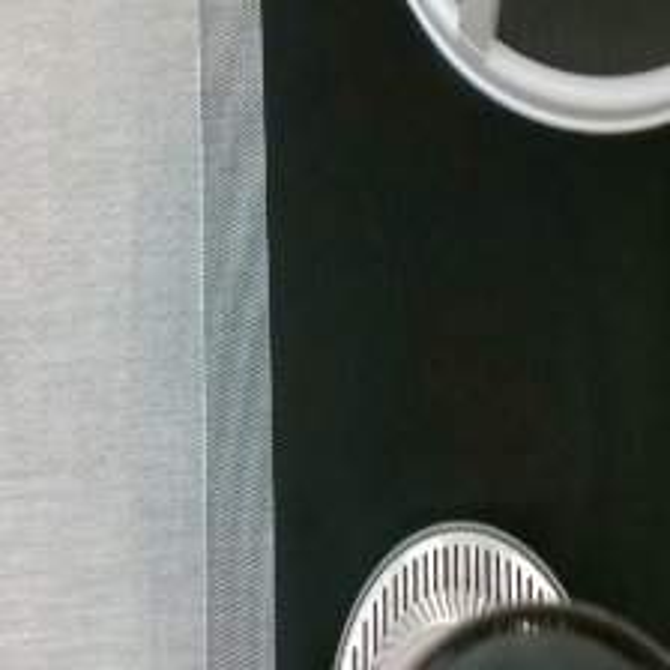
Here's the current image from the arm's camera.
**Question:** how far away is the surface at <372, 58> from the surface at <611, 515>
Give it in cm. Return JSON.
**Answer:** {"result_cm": 23.7}

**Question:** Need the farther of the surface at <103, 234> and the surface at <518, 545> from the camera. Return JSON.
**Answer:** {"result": "surface at <103, 234>"}

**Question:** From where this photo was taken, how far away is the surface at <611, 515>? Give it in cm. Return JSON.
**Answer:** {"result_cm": 43.1}

